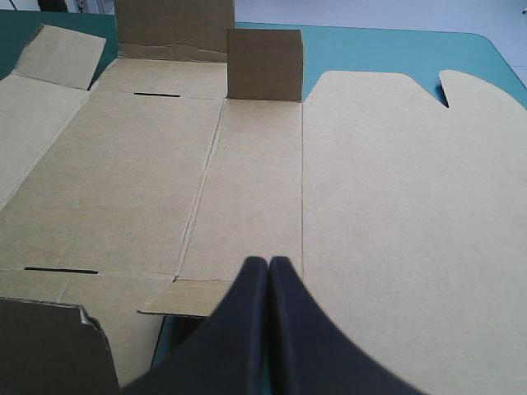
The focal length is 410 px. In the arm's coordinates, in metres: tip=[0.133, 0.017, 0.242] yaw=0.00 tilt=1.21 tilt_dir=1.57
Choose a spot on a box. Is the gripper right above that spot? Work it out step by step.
Box: at (247, 164)
Where the gripper would land: below the picture
Gap right in the picture ≈ -0.017 m
Gap up in the picture ≈ 0.260 m
Picture right, in the arm's axes = (cos(yaw), sin(yaw)) = (cos(0.00), sin(0.00)) = (1.000, 0.000)
Picture up, in the arm's axes = (-sin(yaw), cos(yaw)) = (0.000, 1.000)
Move = gap right × picture right + gap up × picture up = -0.017 × (1.000, 0.000) + 0.260 × (0.000, 1.000) = (-0.017, 0.260) m
Target = tip + move = (0.133, 0.017) + (-0.017, 0.260) = (0.116, 0.277) m
Distance to move = √((-0.017)² + 0.260²) = 0.261 m
Lined up (within 0.02 m)? 0.261 ≥ 0.02, so no
